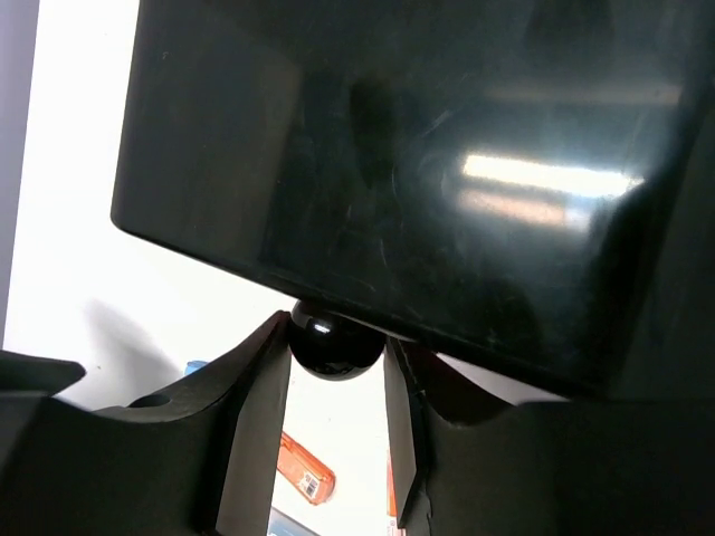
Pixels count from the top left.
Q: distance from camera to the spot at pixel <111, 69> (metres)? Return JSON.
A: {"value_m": 0.473}
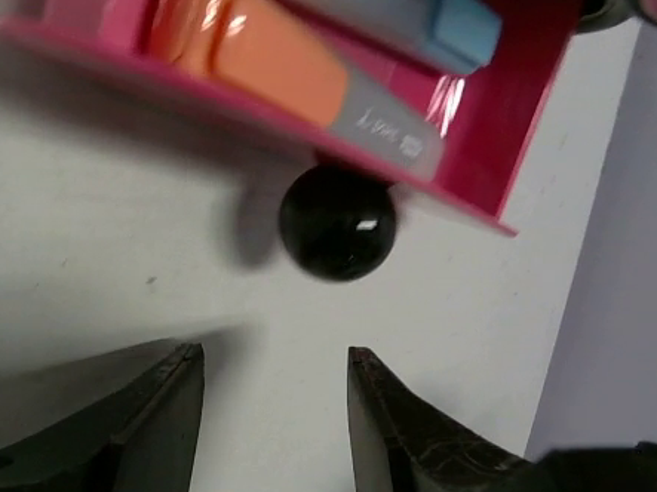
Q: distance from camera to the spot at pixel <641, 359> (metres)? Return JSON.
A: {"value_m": 0.582}
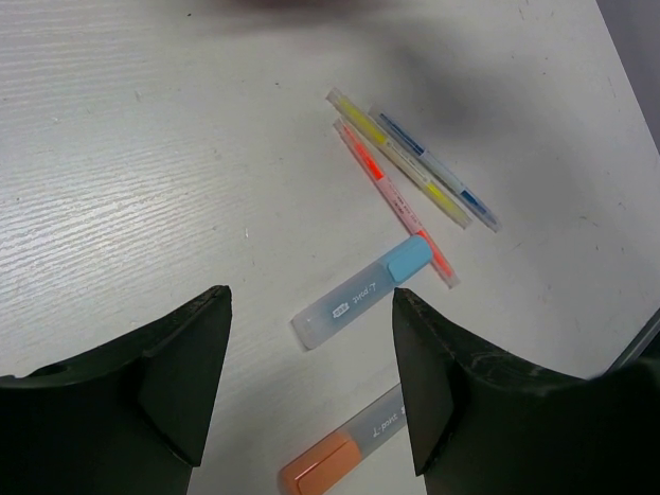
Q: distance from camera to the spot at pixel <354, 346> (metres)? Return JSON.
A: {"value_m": 0.273}
